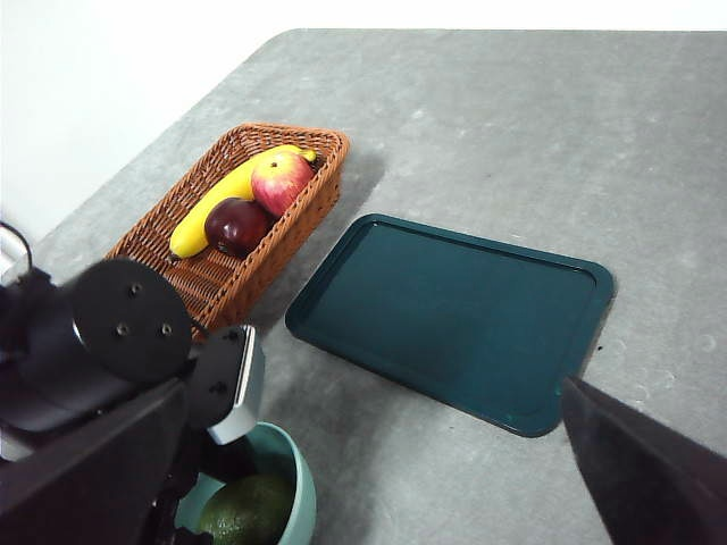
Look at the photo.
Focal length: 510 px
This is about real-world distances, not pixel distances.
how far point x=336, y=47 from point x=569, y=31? I get 37.5 cm.
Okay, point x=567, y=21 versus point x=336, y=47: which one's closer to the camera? It's point x=567, y=21.
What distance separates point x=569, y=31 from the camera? Its depth is about 69.5 cm.
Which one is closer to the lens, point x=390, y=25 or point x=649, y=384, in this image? Point x=649, y=384 is the nearer one.
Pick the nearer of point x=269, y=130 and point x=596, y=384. Point x=596, y=384 is closer to the camera.
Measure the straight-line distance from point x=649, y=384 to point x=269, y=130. It's about 49.0 cm.
